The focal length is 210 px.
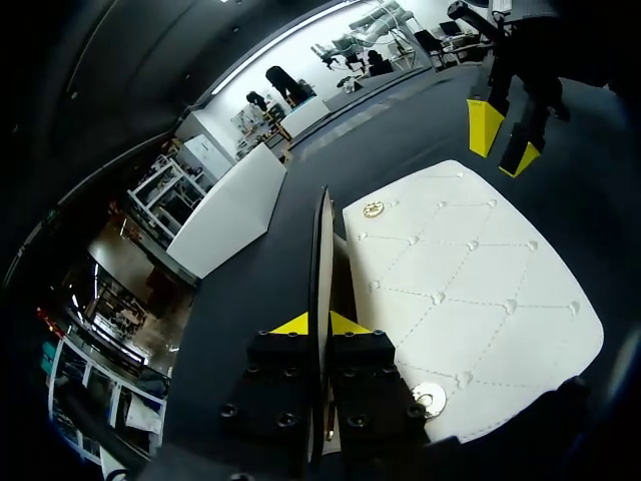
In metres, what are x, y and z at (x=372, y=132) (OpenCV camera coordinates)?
(0.140, -0.285, 0.508)

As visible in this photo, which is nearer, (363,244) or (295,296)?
(363,244)

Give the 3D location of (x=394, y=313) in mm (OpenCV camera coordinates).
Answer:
(41, 41, 108)

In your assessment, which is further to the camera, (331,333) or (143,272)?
(143,272)

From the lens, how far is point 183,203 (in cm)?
294.5

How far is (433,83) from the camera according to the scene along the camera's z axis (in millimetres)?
545

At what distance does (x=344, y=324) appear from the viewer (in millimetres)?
97

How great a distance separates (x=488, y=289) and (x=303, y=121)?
1.503m

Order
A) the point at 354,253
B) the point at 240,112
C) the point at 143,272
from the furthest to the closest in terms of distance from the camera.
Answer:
the point at 240,112 → the point at 143,272 → the point at 354,253

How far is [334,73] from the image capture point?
12.457ft

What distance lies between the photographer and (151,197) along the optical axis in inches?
99.29

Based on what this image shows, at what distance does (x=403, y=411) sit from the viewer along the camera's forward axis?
0.045 metres

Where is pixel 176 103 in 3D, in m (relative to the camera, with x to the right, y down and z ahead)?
(-3.210, -3.023, 3.199)

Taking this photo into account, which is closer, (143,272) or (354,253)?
(354,253)

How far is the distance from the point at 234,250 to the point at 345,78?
16.811 ft

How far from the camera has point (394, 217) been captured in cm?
16.1

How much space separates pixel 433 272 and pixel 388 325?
0.040 meters

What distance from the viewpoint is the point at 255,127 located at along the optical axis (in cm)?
450.5

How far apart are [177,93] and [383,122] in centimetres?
498.5

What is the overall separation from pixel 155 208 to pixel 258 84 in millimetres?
3546

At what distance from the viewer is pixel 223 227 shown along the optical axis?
46.3 centimetres

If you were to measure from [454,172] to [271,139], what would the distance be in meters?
5.451

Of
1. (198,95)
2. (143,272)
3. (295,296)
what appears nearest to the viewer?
(295,296)
